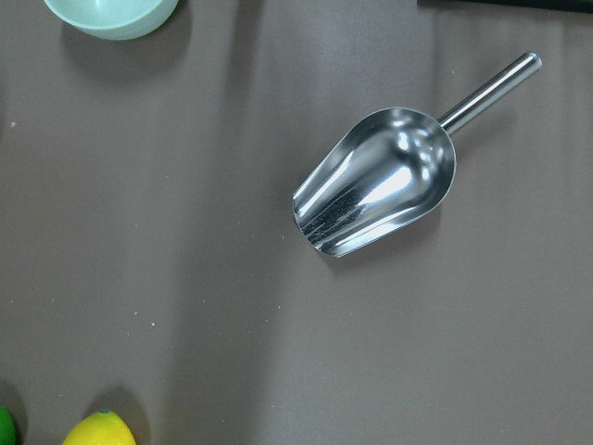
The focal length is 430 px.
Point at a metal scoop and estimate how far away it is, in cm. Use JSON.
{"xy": [387, 173], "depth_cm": 37.2}
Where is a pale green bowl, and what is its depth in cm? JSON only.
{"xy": [106, 19], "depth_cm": 42.2}
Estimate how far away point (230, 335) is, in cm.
38.9
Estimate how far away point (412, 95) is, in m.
0.404
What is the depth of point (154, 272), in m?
0.401
